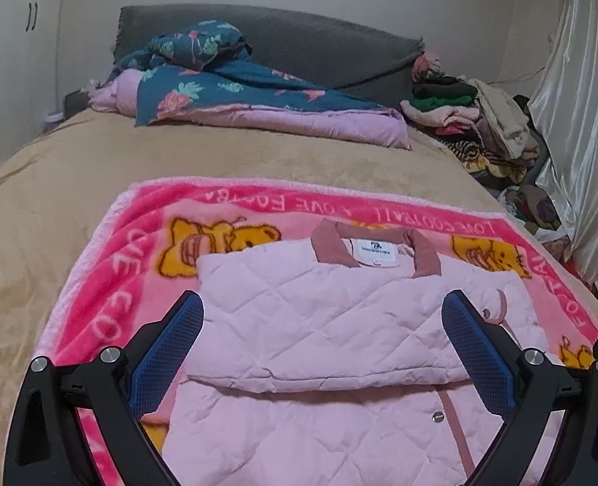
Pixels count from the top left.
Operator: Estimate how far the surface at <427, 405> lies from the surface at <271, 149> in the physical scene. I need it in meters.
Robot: 0.878 m
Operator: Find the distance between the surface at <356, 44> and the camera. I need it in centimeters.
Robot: 161.5 cm
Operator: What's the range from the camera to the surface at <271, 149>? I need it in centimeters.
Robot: 95.3 cm
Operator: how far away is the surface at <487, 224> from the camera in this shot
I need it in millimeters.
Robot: 709 mm
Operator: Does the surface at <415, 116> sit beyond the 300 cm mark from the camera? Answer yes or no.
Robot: no
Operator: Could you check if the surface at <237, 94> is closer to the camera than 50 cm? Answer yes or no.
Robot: no
